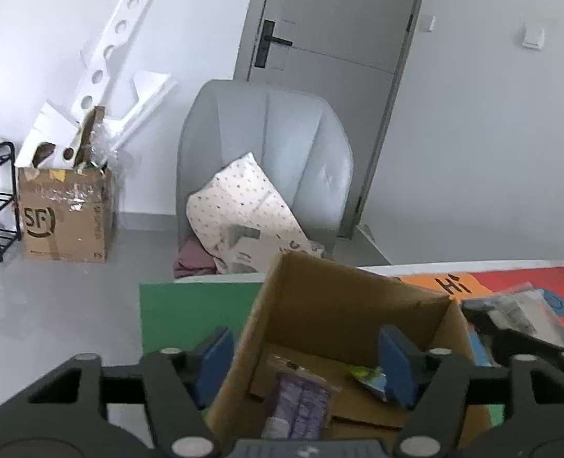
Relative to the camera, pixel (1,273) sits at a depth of 4.4 ft.
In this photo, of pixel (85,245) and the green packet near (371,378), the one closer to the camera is the green packet near (371,378).
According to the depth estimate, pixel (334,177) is 3.4 ft from the camera.
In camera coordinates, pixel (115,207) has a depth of 5.8 ft.
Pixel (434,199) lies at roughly 5.5 ft from the camera.
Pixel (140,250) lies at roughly 5.7 ft from the camera.
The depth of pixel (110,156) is 4.8 ft.
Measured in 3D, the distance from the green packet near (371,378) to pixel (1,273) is 5.4 ft.
